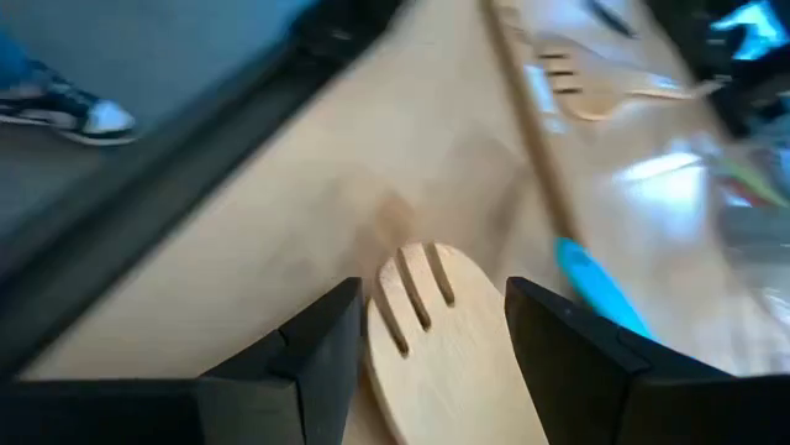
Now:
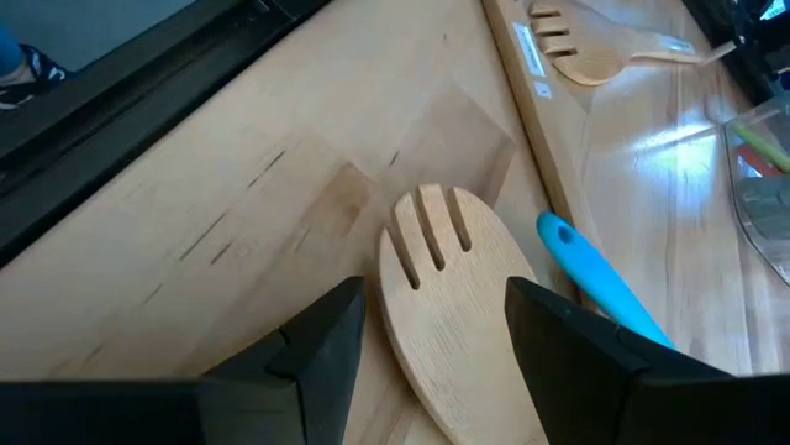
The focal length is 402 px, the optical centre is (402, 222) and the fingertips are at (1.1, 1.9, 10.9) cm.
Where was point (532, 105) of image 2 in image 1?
[544, 139]
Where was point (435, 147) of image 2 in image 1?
[459, 184]
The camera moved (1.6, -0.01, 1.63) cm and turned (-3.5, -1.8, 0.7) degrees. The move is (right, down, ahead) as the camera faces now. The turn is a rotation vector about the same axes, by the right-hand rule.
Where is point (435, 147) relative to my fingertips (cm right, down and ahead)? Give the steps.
Same point in image 1: (459, 184)
Lens distortion: small
Corrected for the turn = (459, 184) rotated by (3.5, 1.8, -0.7) degrees = (472, 158)
Disparity in x = 472 - 435 = 37 px
Pixels from centre = 472 - 402 = 70 px
Depth = (focal length * move right - pixels from centre * move ahead) / disparity = (402 * 1.6 - 70 * 1.63) / 37 = (643.2 - 114.1) / 37 = 529.1 / 37 = 14.3 cm
Right of the camera = (x - centre x) * depth / focal length = (435 - 402) * 14.3 / 402 = 1.2 cm
Down from the camera = (y - centre y) * depth / focal length = (147 - 222) * 14.3 / 402 = -2.7 cm
Offset = (right, down, depth) - fingertips = (1.2, -2.7, 14.3) - (1.1, 1.9, 10.9) = (0.1, -4.6, 3.4) cm
If I closed now, would that point be between the fingertips? no
